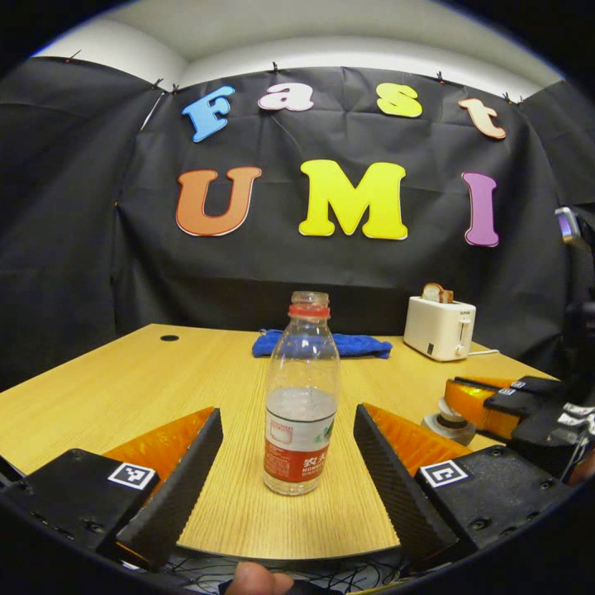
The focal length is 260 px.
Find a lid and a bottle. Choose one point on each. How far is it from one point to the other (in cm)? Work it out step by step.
Lid: pixel (449, 420), depth: about 19.8 cm
Bottle: pixel (301, 388), depth: about 15.8 cm
Offset in the image plane: about 16.0 cm
Depth offset = 19.8 - 15.8 = 4.0 cm
Distance = sqrt(offset in the image plane^2 + depth offset^2) = sqrt(16.0^2 + 4.0^2) = 16.5 cm
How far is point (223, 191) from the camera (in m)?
0.73
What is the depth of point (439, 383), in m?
0.41
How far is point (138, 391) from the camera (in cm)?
33.2
